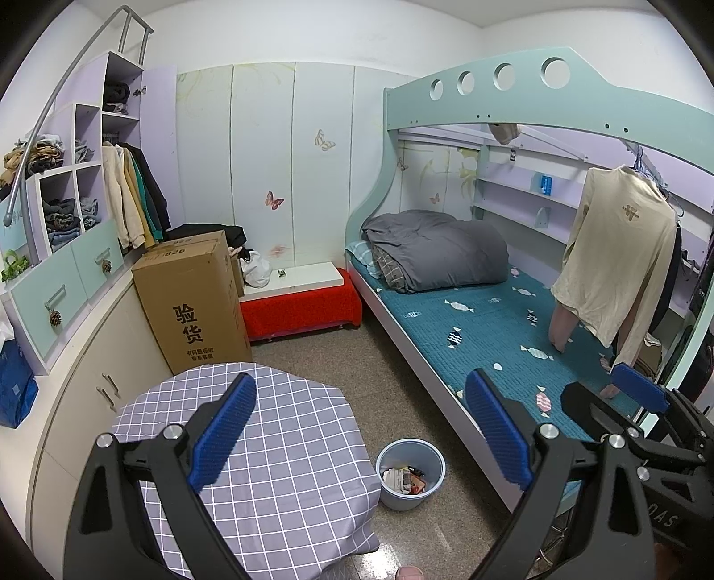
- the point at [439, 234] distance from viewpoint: 160.1 centimetres.
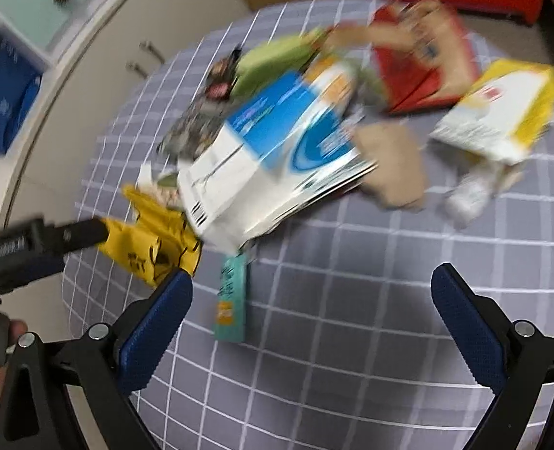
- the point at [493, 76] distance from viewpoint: 14.9 centimetres.
